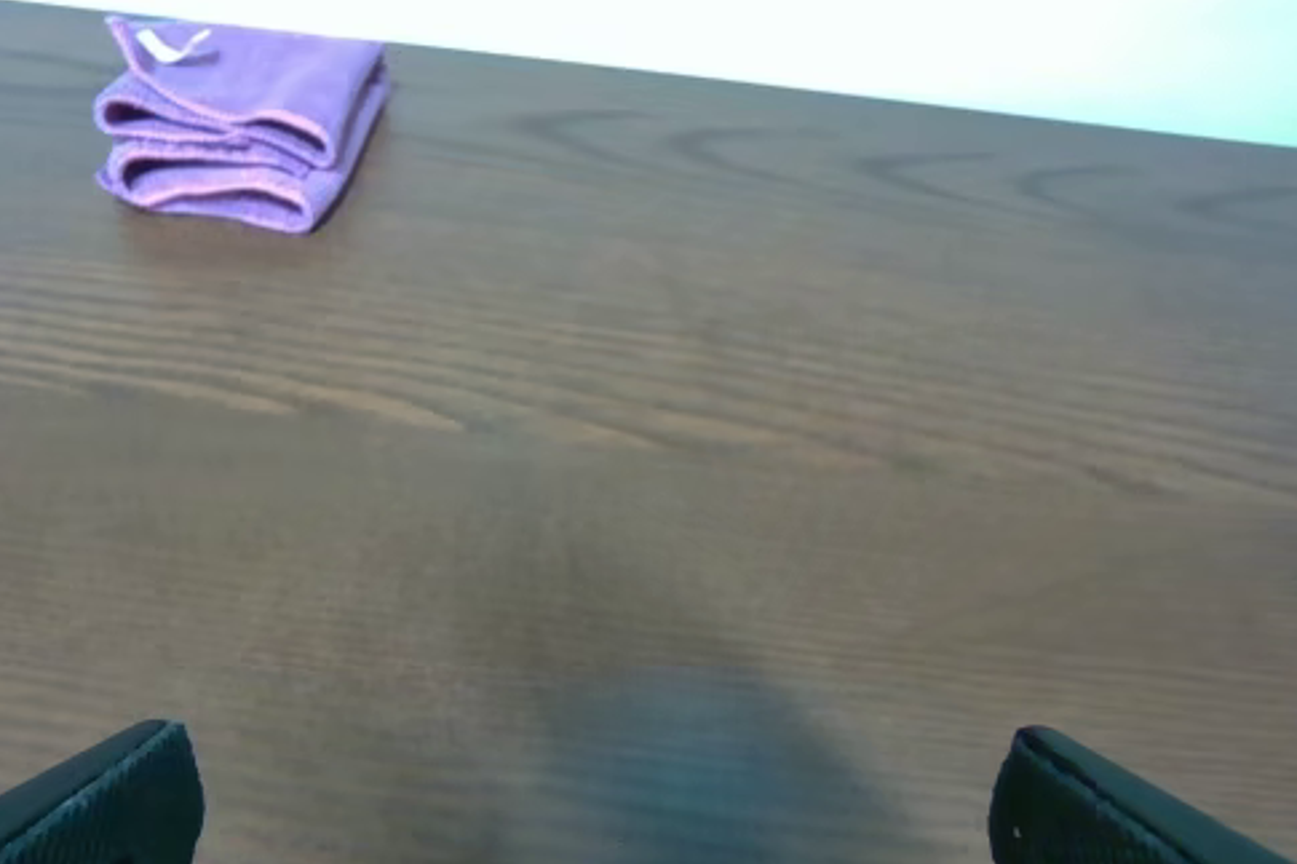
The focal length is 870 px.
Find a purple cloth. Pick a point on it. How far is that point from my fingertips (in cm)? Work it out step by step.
Where the fingertips would meet: pixel (581, 772), depth ~ 9.5 cm
Purple cloth: pixel (242, 124), depth ~ 37.7 cm
Forward = object depth - fingertip depth = 37.7 - 9.5 = 28.2 cm
Right of the fingertips ~ -15.1 cm
Down from the fingertips ~ -18.2 cm
Straight-line distance = sqrt(forward**2 + right**2 + down**2) = sqrt(28.2**2 + (-15.1)**2 + (-18.2)**2) = 36.8 cm
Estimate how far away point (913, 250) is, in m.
0.44
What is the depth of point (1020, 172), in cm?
51.4
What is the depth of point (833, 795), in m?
0.23
